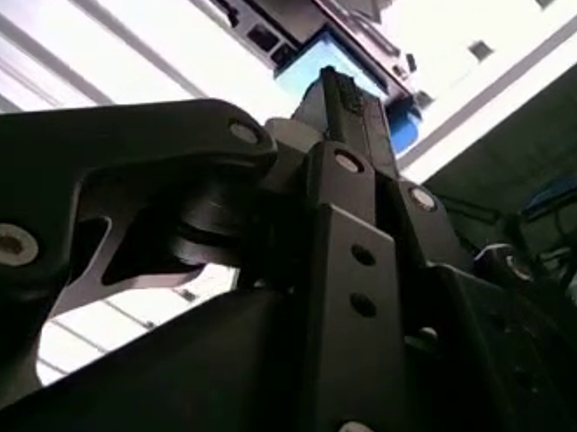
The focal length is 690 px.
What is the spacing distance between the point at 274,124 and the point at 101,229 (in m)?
0.051

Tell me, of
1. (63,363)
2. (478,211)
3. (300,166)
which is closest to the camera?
(300,166)

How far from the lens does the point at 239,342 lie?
0.276 feet

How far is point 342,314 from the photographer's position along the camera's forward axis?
0.085m

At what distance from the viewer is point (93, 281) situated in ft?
0.337

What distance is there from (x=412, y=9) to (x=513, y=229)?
1011 mm

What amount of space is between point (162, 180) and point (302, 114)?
63 mm

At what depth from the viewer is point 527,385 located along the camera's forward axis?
0.291 feet

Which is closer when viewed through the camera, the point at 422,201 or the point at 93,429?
the point at 93,429

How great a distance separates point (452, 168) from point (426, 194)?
1.248m

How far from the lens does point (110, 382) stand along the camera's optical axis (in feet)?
0.236

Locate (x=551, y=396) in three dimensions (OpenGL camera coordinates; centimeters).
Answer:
(3.3, -2.3, -8.8)

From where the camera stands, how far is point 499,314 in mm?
99

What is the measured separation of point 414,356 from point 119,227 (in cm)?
4.6

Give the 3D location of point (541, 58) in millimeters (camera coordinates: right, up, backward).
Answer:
(130, 81, -350)

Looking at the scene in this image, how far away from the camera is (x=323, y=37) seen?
0.592ft

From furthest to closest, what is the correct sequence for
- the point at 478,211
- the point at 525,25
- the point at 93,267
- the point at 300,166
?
the point at 478,211
the point at 525,25
the point at 300,166
the point at 93,267

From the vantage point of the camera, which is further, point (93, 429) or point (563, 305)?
point (563, 305)

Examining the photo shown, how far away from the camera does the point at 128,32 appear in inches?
13.55

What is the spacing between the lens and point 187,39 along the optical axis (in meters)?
0.347

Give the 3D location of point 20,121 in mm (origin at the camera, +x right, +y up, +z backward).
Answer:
(-36, 13, -93)

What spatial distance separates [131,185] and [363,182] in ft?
0.139

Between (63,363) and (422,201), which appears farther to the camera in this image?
(63,363)
